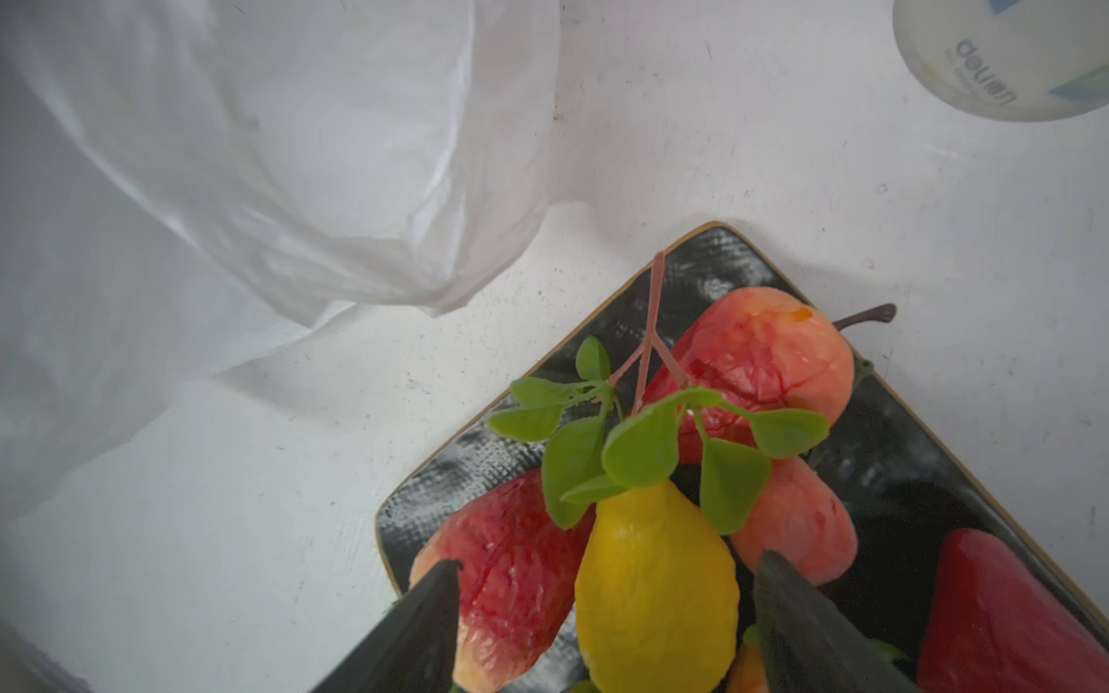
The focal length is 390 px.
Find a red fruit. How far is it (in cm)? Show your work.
Position in the image: (517, 556)
Opposite edges: (440, 528), (560, 625)
Size in the image = sqrt((560 - 440)^2 + (625 - 528)^2) = 154 px
True size: about 4.9 cm
Depth = focal length * true size / size in the image = 390 * 4.9 / 154 = 12.4 cm
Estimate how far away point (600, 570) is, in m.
0.108
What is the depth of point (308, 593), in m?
0.191
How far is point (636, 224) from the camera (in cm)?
18.7
